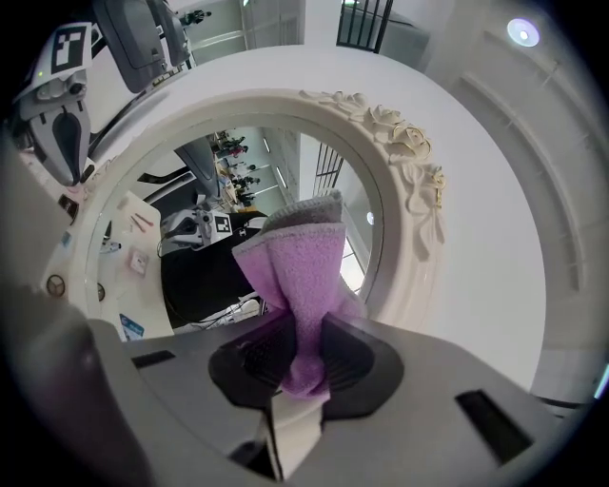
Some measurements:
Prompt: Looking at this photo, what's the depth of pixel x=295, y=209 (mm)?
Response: Pixel x=295, y=209 sits about 110mm away.

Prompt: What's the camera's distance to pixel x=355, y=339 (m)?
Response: About 0.066m from the camera.

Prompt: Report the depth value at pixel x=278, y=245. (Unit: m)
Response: The camera is 0.098m from pixel x=278, y=245.

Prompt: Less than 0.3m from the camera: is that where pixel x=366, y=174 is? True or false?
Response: true

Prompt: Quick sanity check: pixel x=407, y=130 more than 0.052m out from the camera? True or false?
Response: true

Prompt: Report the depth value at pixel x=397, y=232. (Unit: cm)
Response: Looks like 11.8cm.

